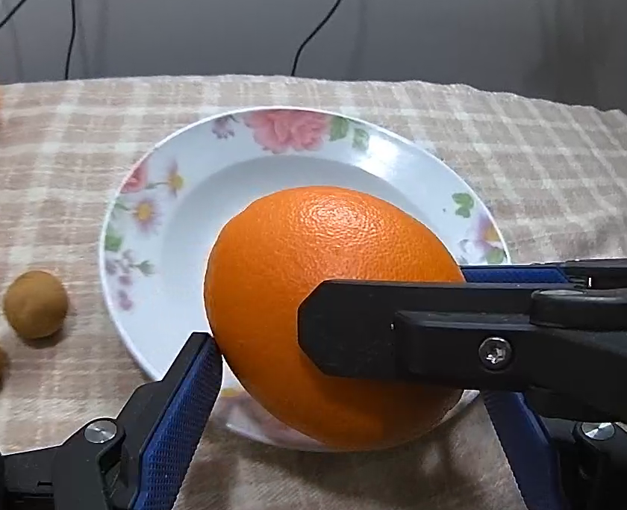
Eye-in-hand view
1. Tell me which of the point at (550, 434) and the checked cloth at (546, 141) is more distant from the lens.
the checked cloth at (546, 141)
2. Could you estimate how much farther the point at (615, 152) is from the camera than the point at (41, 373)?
about 0.21m
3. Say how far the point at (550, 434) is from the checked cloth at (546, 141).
about 0.34m
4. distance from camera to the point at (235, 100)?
about 0.30m
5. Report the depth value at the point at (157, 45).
about 0.43m
